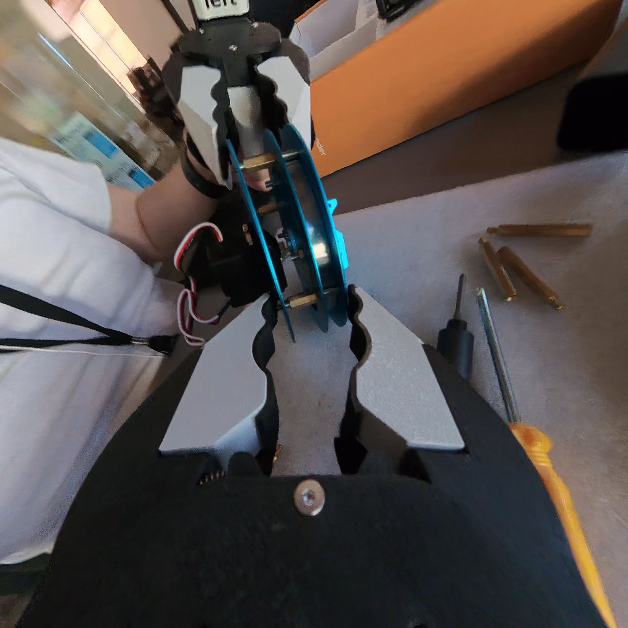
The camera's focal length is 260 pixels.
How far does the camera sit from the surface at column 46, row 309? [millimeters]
245 mm

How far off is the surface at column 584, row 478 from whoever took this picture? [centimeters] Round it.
10 cm

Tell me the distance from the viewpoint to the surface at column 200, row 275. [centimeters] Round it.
32 cm

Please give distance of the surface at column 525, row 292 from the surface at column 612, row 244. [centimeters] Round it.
4 cm

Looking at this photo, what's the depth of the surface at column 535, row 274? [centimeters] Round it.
14 cm

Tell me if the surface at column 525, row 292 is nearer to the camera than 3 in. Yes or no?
no

